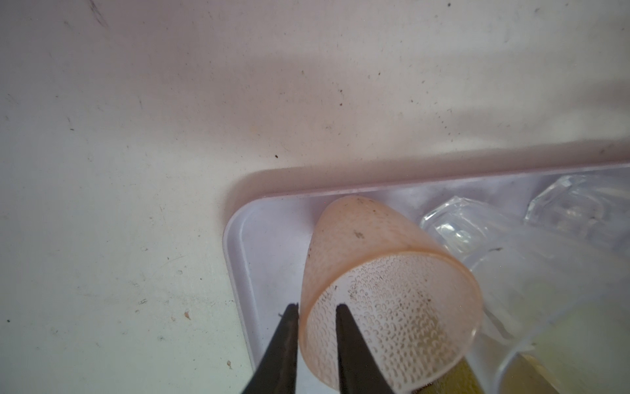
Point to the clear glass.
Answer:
(453, 231)

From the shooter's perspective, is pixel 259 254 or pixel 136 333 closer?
pixel 259 254

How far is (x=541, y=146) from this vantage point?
14.6cm

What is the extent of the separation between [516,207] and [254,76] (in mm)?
195

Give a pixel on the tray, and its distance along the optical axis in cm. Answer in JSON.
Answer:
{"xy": [239, 231], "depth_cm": 15.2}

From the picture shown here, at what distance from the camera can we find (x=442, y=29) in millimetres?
121

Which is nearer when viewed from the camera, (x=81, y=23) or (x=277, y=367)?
(x=277, y=367)

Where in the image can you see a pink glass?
(375,273)

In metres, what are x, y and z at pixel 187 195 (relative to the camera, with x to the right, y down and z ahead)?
(-0.085, 0.001, 0.145)

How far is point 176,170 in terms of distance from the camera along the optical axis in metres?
0.139

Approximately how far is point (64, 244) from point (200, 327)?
11.1cm

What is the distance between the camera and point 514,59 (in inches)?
5.03

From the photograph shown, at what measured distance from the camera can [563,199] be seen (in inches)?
6.13

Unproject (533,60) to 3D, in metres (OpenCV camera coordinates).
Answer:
(0.127, -0.073, 0.129)

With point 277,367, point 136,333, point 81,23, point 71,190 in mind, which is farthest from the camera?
point 136,333

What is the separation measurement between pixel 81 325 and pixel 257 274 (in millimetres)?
152

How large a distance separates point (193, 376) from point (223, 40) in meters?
0.260

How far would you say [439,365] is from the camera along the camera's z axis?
0.096 metres

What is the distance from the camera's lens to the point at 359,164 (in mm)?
144

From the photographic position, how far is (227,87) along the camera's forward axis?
12.5cm
